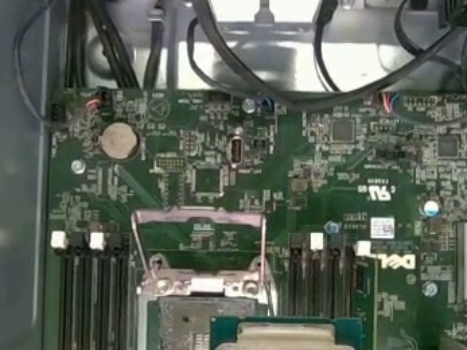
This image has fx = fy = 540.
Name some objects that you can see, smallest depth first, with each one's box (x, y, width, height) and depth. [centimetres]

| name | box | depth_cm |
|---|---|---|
| black memory slot | [335, 246, 22, 72] | 28.6 |
| black memory slot | [281, 234, 25, 82] | 28.7 |
| black memory slot | [320, 245, 22, 73] | 28.8 |

